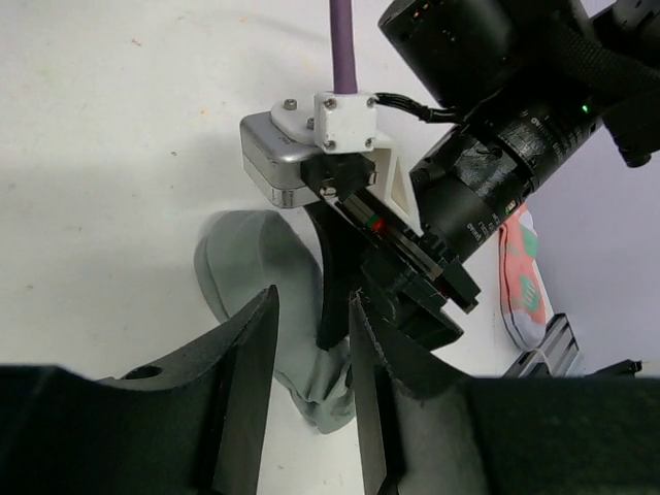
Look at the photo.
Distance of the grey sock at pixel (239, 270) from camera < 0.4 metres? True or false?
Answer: true
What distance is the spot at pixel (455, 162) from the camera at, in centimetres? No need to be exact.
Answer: 20 centimetres
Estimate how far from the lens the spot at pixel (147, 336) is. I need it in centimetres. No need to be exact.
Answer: 21 centimetres
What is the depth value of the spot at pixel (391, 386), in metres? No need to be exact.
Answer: 0.06 metres
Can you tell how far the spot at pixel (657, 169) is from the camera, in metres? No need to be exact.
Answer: 0.59 metres
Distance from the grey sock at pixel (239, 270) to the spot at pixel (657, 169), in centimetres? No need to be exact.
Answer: 65 centimetres
